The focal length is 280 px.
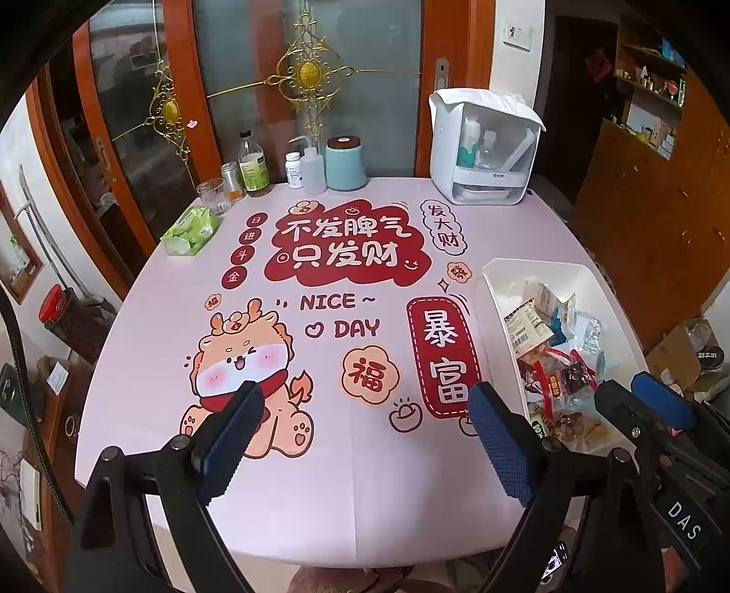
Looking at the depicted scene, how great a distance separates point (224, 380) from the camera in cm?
37.7

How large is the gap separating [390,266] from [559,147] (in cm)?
310.5

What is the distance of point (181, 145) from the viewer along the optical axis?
647 millimetres

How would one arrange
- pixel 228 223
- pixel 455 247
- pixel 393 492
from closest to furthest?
pixel 393 492, pixel 455 247, pixel 228 223

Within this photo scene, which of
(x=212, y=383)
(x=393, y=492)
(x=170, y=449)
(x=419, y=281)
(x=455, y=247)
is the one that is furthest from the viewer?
(x=455, y=247)

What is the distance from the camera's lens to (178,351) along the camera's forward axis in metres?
0.407

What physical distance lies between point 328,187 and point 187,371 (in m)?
0.581

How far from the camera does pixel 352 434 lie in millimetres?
331

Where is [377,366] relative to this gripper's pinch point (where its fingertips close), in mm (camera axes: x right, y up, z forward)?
(20, -45, 263)

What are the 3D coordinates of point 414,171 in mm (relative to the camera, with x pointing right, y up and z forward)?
(161, 431, 791)

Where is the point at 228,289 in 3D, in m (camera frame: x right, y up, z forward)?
(-0.254, 0.037, 0.491)

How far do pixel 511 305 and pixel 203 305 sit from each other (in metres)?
0.563

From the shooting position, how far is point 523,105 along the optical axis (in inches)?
18.25

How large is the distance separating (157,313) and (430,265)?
1.826ft

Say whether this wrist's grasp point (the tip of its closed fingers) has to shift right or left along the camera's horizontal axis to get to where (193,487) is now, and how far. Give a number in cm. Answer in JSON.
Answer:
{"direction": "left", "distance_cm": 4.4}

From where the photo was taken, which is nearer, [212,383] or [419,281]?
[212,383]

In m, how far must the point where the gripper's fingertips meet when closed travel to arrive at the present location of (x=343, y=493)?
0.241

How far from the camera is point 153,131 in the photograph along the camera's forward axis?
1.921 ft

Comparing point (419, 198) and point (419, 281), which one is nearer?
point (419, 281)

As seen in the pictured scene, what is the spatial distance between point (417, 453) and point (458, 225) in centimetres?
49.7

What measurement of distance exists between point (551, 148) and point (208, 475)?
11.737ft

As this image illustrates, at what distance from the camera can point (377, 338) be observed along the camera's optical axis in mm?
421

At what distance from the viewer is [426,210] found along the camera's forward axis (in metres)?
0.644

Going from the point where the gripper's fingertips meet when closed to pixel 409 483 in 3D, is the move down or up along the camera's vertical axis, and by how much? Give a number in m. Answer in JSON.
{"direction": "down", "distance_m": 0.175}

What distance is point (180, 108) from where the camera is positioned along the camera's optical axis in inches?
20.59

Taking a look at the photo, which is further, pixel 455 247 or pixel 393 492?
pixel 455 247

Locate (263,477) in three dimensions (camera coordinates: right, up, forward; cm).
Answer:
(-12.4, -21.1, 29.2)
